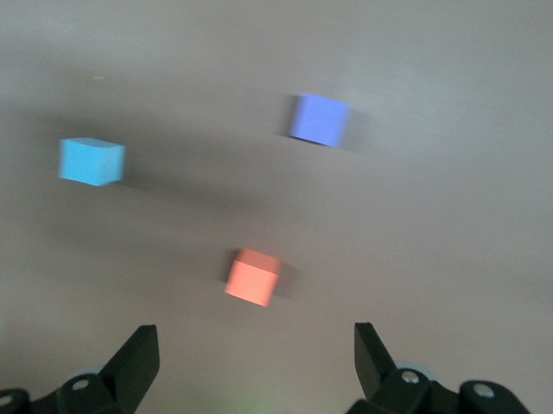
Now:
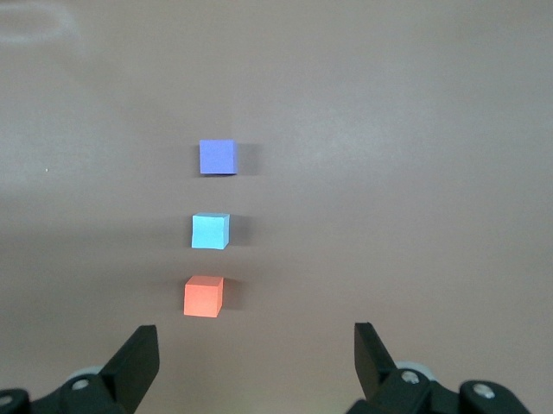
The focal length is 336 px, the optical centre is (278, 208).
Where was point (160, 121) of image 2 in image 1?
[254, 51]
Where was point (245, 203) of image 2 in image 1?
[331, 183]
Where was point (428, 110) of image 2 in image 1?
out of view
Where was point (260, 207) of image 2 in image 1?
[347, 192]
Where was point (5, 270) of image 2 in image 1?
[33, 184]
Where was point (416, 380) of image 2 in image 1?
on the gripper
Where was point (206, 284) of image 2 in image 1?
[262, 265]
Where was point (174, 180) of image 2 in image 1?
[252, 132]
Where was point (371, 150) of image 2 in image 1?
[508, 160]
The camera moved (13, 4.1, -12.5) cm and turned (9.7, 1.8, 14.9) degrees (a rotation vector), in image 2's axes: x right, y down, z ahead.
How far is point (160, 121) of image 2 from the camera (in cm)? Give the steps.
In image 1: (254, 51)
Lens distortion: small
With the camera's turn undone = (254, 51) rotated by (-9.7, -1.8, -14.9) degrees = (215, 127)
Parallax in x = 215 - 160 = 55 px
Pixels from centre = 215 - 278 = -63 px
Depth = (focal length * move right - pixels from centre * move ahead) / parallax = (336 * 13 - (-63) * (-12.5)) / 55 = (4368 - 787.5) / 55 = 3580.5 / 55 = 65.1 cm
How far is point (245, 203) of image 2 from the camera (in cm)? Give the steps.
In image 1: (331, 183)
Lens distortion: small
With the camera's turn undone = (331, 183) rotated by (-9.7, -1.8, -14.9) degrees = (319, 228)
Parallax in x = 319 - 245 = 74 px
Pixels from centre = 319 - 278 = 41 px
Depth = (focal length * move right - pixels from centre * move ahead) / parallax = (336 * 13 - 41 * (-12.5)) / 74 = (4368 - (-512.5)) / 74 = 4880.5 / 74 = 66.0 cm
